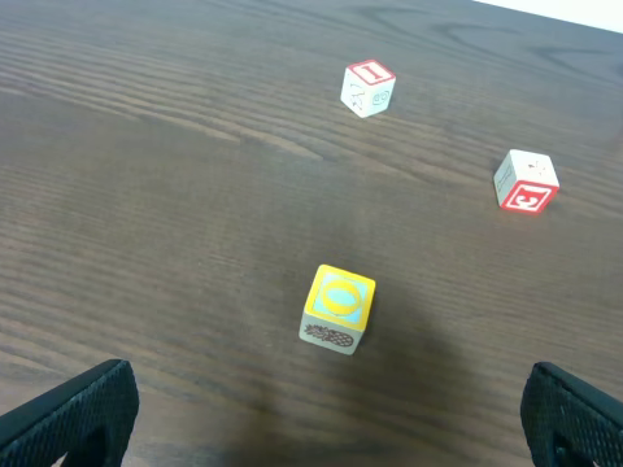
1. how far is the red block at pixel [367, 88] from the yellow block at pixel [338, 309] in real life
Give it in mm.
193 millimetres
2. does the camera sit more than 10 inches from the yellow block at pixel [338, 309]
No
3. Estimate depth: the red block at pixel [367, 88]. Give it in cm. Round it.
32 centimetres
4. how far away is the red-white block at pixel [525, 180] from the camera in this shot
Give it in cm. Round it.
27 centimetres
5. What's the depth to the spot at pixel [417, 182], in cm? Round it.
30 centimetres
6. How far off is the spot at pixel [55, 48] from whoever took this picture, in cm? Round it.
35 centimetres
